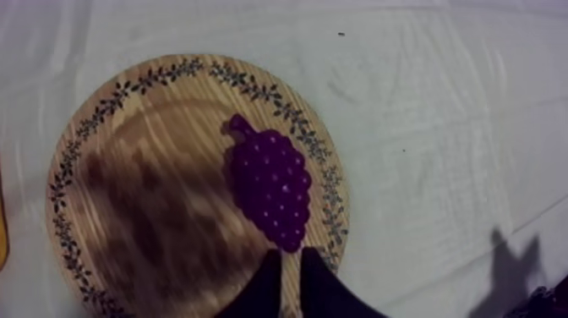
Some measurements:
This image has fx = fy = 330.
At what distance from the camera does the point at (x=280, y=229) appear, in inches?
Approximately 13.3 inches
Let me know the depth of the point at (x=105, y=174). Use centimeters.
Approximately 32.1 centimeters
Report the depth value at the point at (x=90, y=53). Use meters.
Approximately 0.337 meters
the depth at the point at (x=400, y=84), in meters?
Approximately 0.375 meters
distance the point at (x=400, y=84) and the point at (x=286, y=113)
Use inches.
Approximately 5.8 inches
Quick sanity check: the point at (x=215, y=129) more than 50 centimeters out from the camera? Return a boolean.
False
